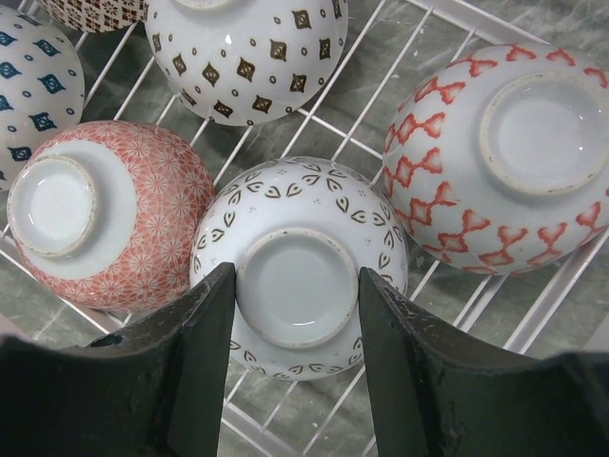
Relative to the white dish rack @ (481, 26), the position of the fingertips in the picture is lower.
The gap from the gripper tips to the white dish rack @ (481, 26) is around 21 cm.
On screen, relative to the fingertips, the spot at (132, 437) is lower.
